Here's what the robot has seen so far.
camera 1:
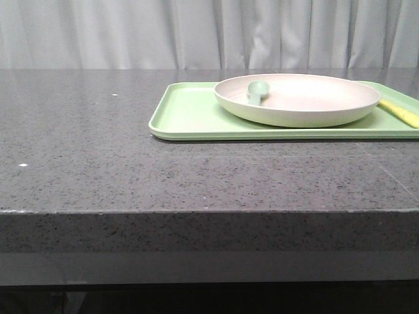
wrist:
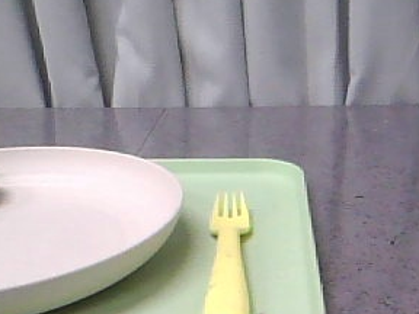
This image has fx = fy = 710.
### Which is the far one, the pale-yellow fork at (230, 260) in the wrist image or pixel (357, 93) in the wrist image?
pixel (357, 93) in the wrist image

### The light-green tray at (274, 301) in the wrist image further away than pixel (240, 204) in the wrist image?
no

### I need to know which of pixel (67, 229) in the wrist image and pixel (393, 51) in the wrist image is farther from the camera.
pixel (393, 51) in the wrist image

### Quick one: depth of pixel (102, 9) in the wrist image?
76.8 centimeters

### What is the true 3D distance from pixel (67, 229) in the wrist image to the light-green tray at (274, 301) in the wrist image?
15.8 centimeters

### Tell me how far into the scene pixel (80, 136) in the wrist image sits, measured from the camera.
66.8 centimeters

